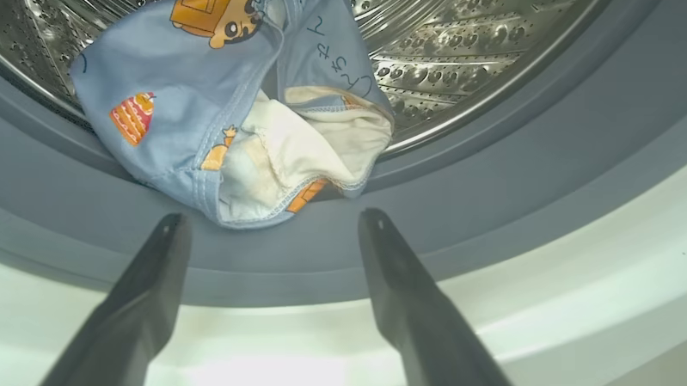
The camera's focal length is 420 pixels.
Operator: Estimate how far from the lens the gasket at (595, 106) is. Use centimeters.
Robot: 18.7 cm.
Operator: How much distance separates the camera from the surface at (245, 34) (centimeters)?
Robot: 20.1 cm.
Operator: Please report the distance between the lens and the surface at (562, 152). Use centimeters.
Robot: 19.1 cm.
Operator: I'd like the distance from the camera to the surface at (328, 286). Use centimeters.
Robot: 19.6 cm.
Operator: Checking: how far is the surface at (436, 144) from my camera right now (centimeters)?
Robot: 22.8 cm.
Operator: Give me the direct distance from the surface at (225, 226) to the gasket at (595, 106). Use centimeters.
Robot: 16.6 cm.
